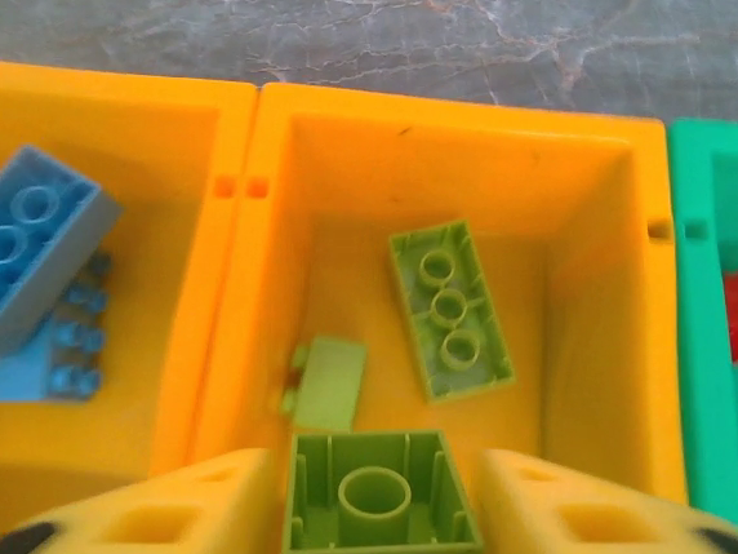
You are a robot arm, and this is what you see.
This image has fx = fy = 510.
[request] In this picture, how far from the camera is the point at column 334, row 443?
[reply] 9.9 centimetres.
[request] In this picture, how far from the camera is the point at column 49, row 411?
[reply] 19.8 centimetres.
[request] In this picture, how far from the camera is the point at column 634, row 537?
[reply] 6.8 centimetres.
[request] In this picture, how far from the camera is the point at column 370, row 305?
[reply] 20.8 centimetres.
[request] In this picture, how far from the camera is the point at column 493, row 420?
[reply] 19.6 centimetres.
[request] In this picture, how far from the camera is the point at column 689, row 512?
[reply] 6.7 centimetres.
